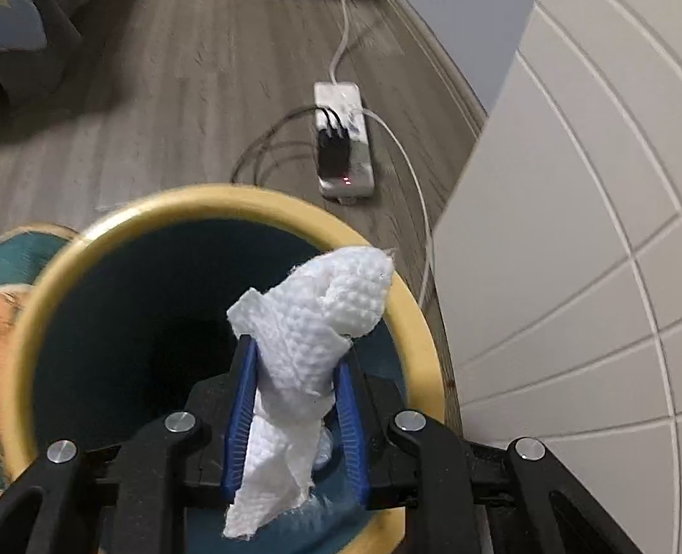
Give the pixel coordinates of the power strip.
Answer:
[361, 154]

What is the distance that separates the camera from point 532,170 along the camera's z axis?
254mm

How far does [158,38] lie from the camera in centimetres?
71.2

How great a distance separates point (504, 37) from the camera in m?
0.435

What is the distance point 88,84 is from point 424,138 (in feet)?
2.326

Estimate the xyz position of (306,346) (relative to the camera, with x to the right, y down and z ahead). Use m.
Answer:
(-0.010, 0.020, 0.111)

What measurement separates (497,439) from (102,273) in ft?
1.215

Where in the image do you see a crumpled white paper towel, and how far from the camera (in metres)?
(313, 347), 0.111 metres

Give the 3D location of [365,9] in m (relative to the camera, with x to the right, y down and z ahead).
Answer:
(0.077, -0.638, 0.782)

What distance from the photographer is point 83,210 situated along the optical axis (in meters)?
0.522

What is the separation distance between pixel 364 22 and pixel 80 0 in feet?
2.319

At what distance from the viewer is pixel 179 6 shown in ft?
2.555

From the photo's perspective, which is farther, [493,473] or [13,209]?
[13,209]

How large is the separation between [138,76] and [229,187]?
2.140 ft

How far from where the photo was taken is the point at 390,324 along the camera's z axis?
211 millimetres

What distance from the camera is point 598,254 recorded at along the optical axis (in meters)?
0.198

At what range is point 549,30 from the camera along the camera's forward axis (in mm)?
188

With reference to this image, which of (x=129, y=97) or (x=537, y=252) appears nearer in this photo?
(x=537, y=252)

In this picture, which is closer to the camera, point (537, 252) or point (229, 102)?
point (537, 252)
